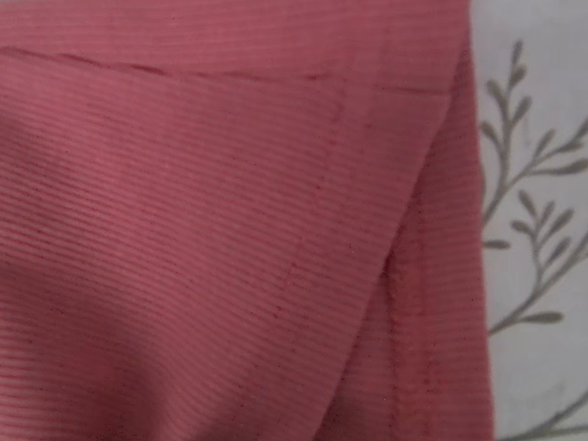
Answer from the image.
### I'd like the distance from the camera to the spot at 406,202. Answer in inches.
3.4 in

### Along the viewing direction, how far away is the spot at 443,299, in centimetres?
8.7 cm

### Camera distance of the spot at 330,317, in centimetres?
8.7 cm

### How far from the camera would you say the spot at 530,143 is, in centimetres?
8.8 cm

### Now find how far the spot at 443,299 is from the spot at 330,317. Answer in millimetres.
22 mm

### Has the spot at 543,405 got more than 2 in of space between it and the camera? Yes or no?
yes

